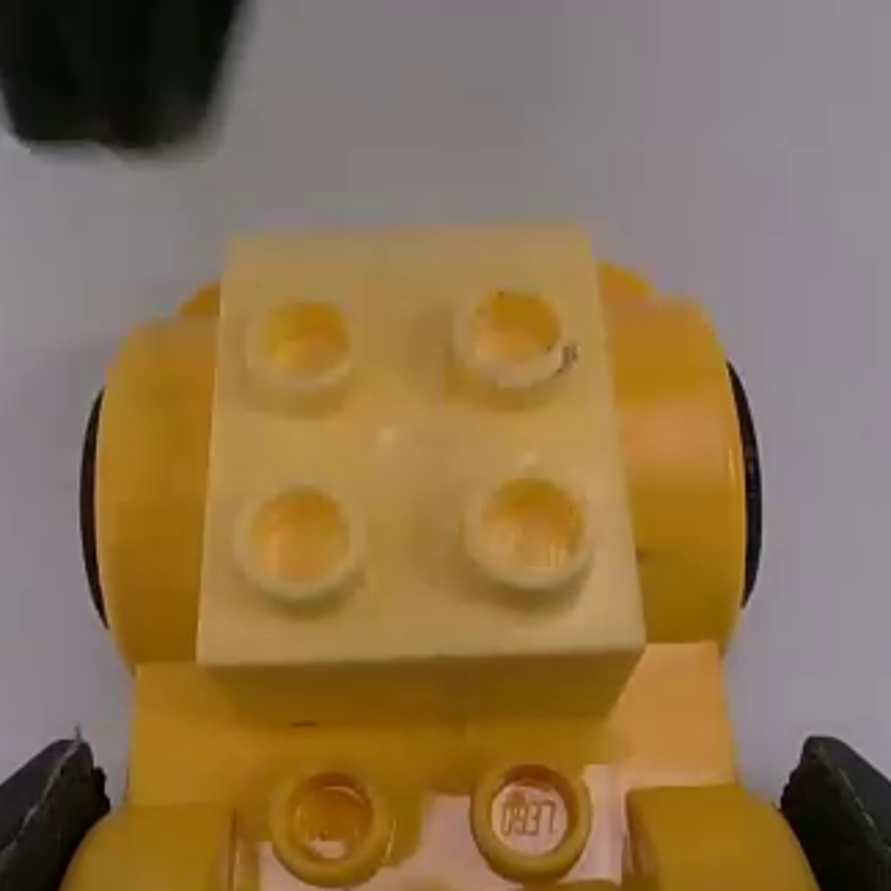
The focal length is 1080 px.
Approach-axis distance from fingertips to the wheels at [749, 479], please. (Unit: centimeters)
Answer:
1.6 centimeters
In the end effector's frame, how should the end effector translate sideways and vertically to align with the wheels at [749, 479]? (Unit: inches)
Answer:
right by 1.2 inches, up by 1.0 inches
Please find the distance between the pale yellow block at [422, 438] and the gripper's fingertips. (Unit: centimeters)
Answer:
3.6 centimeters
